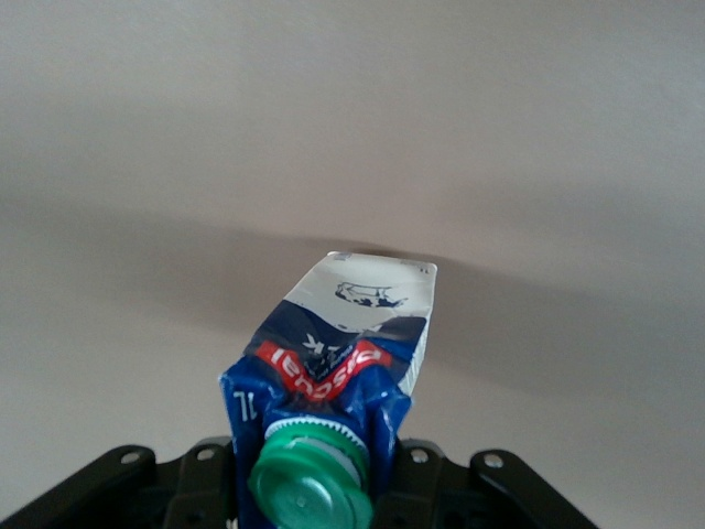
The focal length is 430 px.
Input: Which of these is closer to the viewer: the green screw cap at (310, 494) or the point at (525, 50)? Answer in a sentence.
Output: Pretty sure it's the green screw cap at (310, 494).
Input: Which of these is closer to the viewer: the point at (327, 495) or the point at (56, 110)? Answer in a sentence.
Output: Pretty sure it's the point at (327, 495).
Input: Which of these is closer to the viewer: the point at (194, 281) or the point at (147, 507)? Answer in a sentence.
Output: Pretty sure it's the point at (147, 507).
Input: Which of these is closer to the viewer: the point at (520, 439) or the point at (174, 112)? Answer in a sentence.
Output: Pretty sure it's the point at (174, 112).
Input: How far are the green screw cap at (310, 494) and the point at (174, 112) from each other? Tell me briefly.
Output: Close to 28.8cm.
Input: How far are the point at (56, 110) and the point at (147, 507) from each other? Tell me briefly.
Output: roughly 32.5cm
